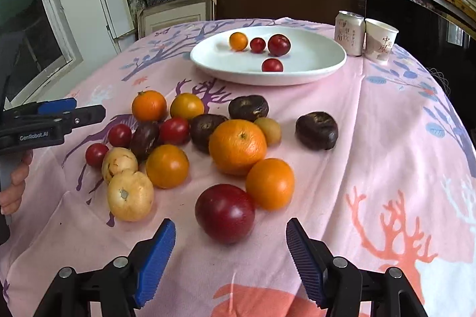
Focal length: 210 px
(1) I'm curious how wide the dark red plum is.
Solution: 4.1 cm
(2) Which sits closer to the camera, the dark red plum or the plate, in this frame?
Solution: the dark red plum
